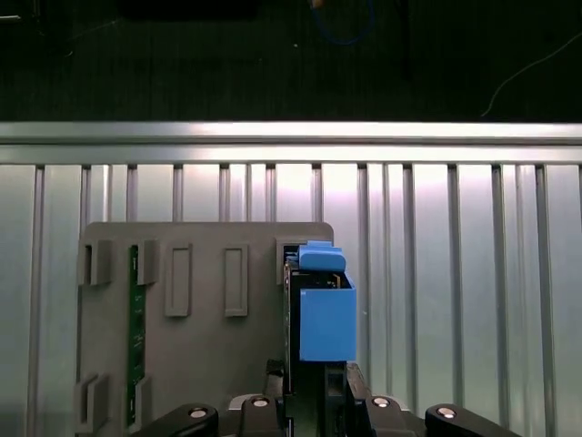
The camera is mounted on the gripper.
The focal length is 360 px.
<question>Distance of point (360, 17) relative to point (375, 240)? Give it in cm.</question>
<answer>I get 109.4 cm.</answer>
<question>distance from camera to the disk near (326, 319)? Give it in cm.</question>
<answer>Around 12.3 cm.</answer>
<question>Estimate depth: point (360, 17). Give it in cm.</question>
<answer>About 115.5 cm from the camera.</answer>
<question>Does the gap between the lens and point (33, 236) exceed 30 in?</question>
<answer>No.</answer>
